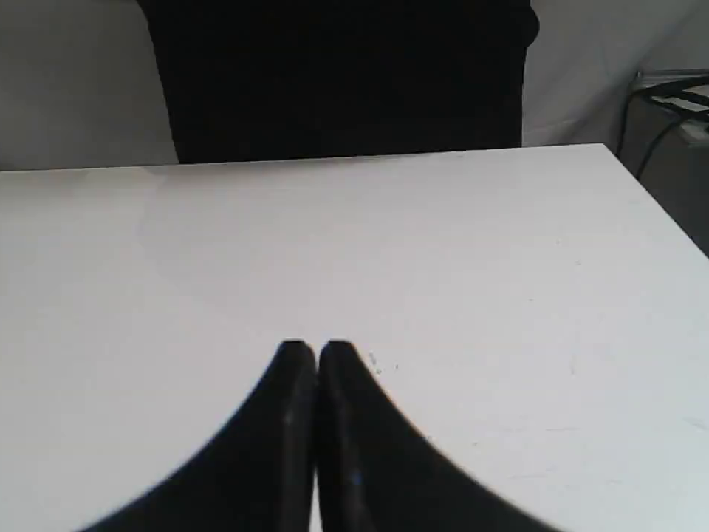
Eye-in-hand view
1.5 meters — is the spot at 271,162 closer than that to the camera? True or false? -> True.
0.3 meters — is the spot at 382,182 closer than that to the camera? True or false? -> False.
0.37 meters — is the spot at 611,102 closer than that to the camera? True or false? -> False.
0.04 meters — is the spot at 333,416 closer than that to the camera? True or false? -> False.
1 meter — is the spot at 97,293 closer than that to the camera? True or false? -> True.
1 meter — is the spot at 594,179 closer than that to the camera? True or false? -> True.
